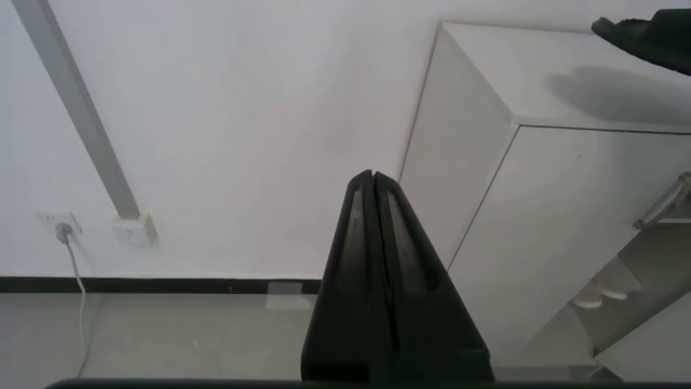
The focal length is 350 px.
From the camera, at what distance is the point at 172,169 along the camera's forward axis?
0.63 m

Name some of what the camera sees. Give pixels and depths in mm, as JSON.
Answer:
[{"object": "cabinet", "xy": [487, 141], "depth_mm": 349}]

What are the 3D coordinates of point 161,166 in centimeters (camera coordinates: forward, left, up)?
(62.5, 32.2, 5.5)

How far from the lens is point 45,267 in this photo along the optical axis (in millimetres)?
805

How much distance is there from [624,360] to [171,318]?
98.7 cm

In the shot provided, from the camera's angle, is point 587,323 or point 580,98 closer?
point 580,98

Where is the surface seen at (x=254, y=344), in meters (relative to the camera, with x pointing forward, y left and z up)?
(0.827, 0.209, -0.342)

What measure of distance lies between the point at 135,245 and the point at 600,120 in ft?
2.74

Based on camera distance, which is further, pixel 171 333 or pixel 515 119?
pixel 171 333

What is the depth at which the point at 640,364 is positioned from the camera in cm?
67.8

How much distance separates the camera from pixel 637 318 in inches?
26.12

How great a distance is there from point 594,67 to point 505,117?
0.548ft

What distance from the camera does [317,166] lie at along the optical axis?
2.123 ft

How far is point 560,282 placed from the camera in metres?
0.49

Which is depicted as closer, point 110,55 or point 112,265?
point 110,55

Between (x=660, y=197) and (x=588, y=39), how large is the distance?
22.3cm

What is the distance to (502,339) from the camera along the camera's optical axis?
0.61 metres

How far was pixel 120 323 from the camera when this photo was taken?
830 mm
